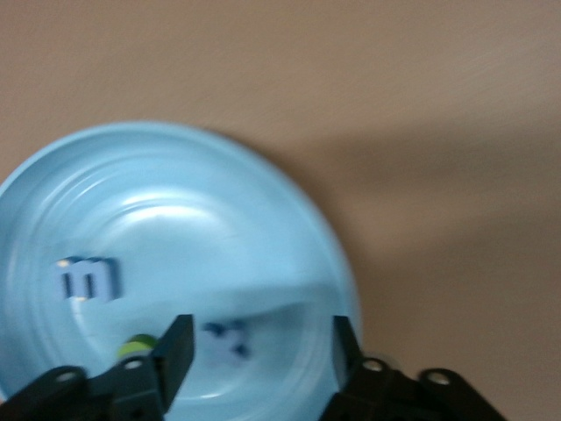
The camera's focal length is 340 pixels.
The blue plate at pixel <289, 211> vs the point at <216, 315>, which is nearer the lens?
the blue plate at pixel <289, 211>
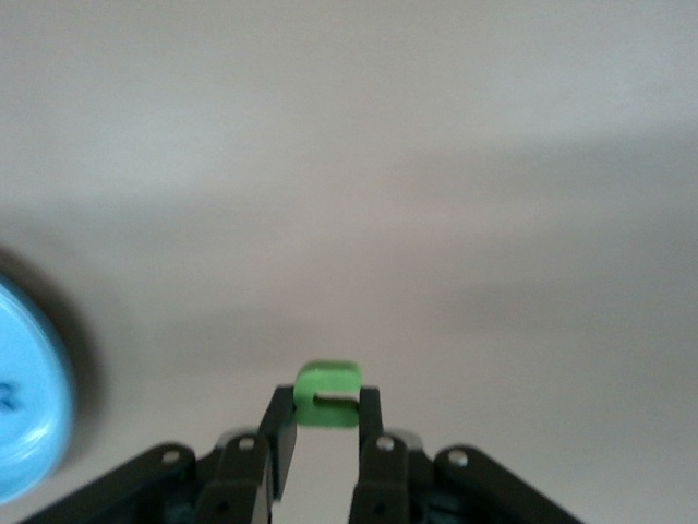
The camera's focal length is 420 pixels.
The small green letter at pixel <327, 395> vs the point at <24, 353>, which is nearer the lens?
the small green letter at pixel <327, 395>
